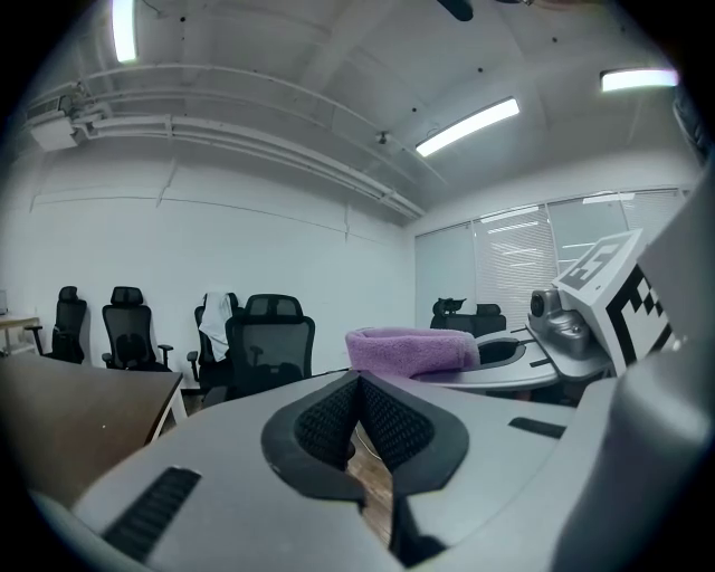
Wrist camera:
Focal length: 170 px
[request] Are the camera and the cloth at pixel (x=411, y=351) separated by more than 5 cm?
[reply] Yes
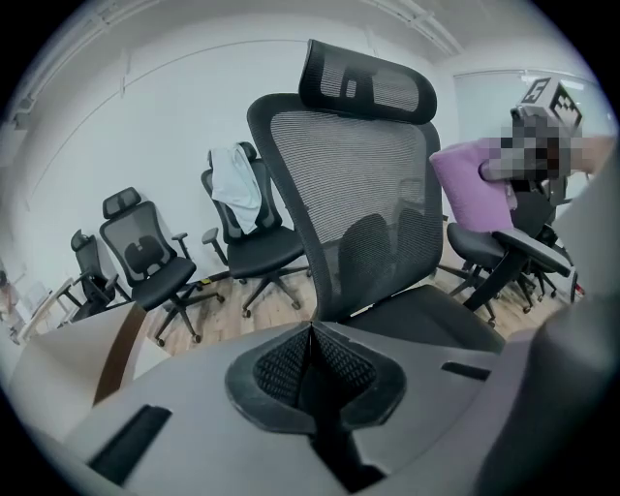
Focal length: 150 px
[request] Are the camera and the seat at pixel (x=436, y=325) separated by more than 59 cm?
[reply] No
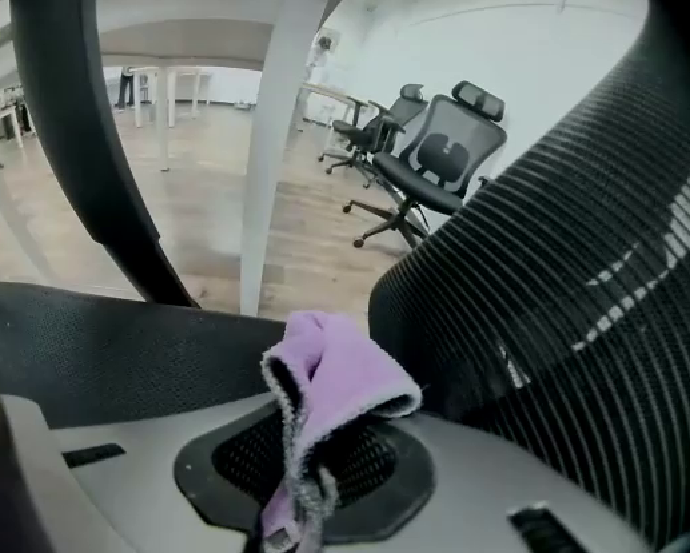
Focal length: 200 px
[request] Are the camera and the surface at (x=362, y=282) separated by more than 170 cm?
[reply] No
